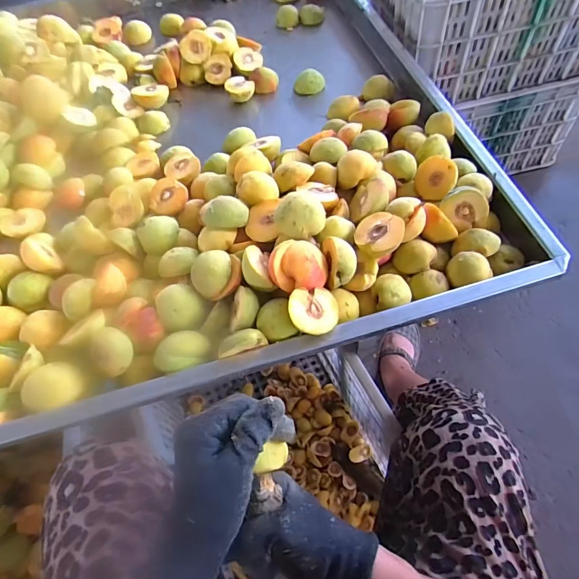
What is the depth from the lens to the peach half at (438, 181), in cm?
58.4
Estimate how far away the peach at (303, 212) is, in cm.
50.4
